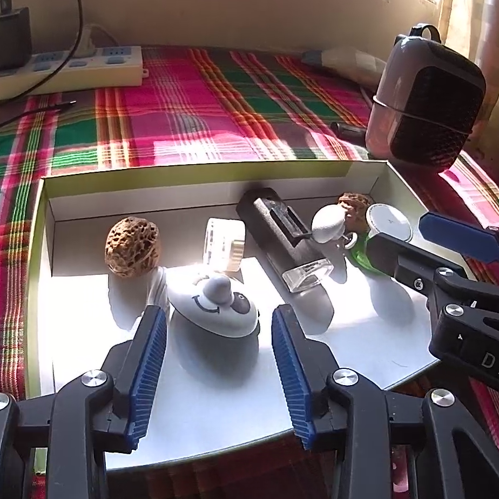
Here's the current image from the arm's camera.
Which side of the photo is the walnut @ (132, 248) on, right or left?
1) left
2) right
1
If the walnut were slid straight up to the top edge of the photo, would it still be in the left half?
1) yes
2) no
1
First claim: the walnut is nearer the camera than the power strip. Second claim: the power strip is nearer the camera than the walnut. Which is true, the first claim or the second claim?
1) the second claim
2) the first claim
2
